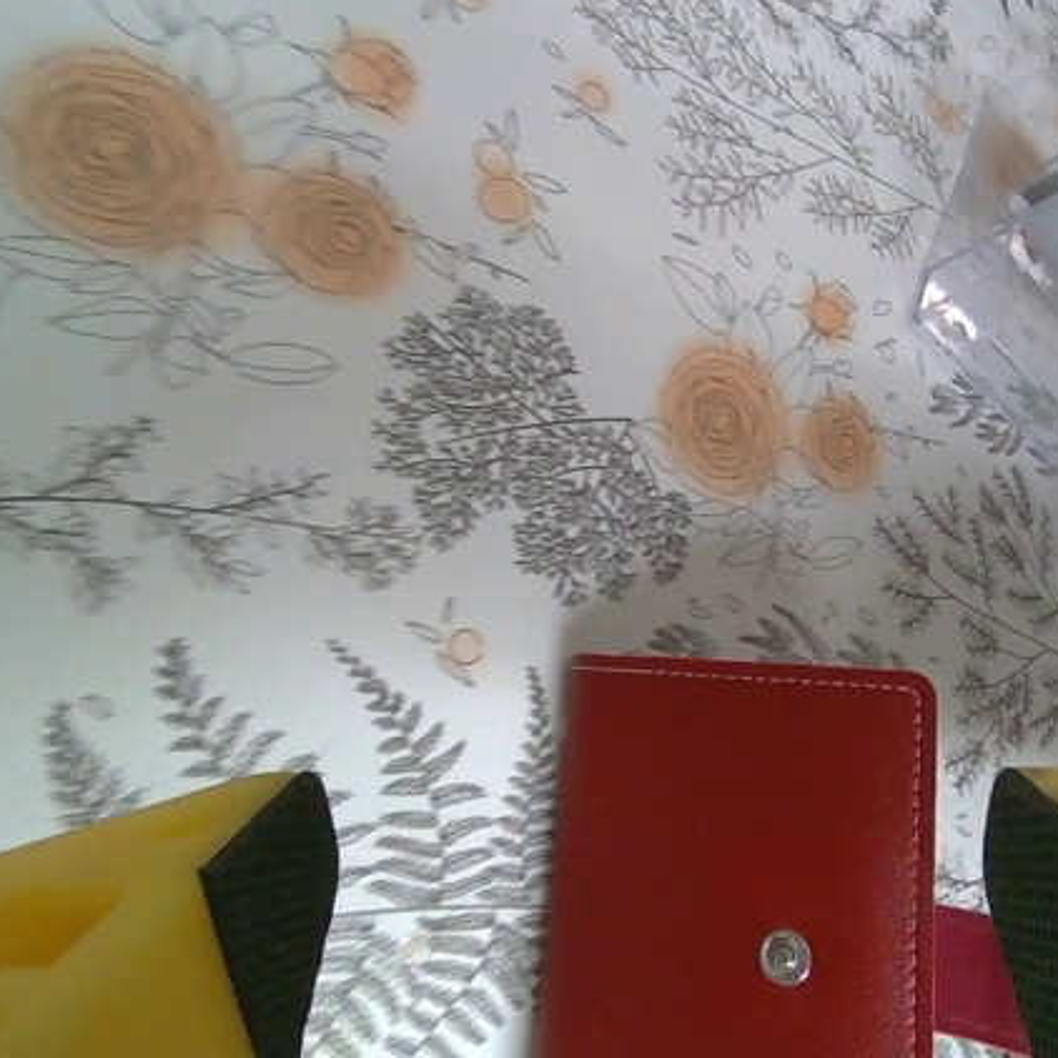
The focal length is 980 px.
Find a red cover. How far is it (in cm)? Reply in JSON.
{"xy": [740, 801], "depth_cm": 19.4}
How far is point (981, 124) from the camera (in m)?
0.34
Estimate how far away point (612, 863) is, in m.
0.20
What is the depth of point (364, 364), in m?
0.20
